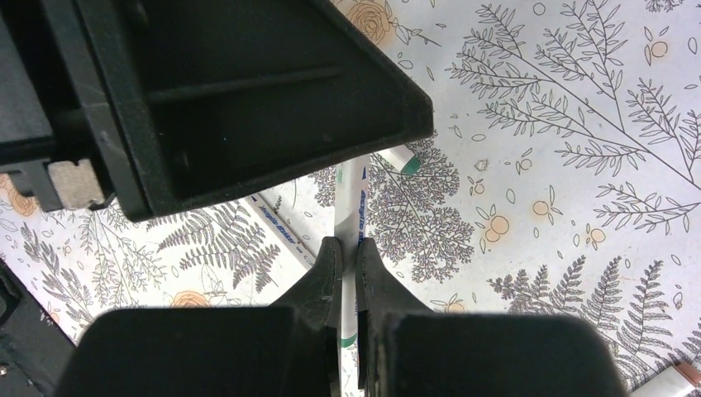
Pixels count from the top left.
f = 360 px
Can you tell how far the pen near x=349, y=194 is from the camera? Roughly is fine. 134 millimeters
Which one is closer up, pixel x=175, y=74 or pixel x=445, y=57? pixel x=175, y=74
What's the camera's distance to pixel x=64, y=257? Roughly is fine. 290 millimeters
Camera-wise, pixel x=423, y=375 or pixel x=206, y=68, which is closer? pixel x=423, y=375
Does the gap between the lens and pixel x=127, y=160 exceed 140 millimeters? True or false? false
